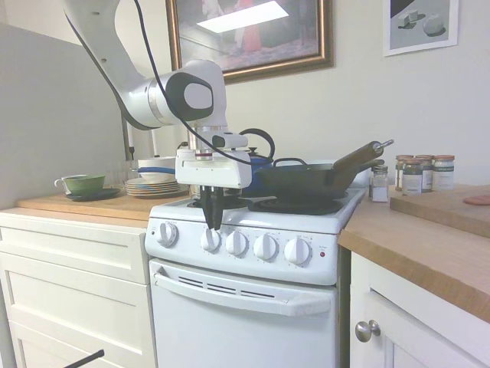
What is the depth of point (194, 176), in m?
0.670
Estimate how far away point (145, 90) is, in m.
0.547
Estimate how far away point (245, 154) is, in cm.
60.6
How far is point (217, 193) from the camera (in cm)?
64.9
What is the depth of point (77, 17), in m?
0.459
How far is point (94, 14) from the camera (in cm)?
45.3
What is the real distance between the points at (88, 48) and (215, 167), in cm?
30.5
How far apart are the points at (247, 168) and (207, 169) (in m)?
0.092
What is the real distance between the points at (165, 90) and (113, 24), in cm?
14.7
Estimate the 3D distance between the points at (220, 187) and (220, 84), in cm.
21.0
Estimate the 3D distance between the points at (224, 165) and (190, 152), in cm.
10.2
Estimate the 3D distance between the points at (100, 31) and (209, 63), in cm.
19.4
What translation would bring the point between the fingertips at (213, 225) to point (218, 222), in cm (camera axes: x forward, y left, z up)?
-0.5, -1.1, 0.7
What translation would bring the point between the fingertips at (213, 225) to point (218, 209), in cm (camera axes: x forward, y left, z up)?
-1.5, -1.2, 3.7
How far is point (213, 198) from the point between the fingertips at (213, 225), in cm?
6.8
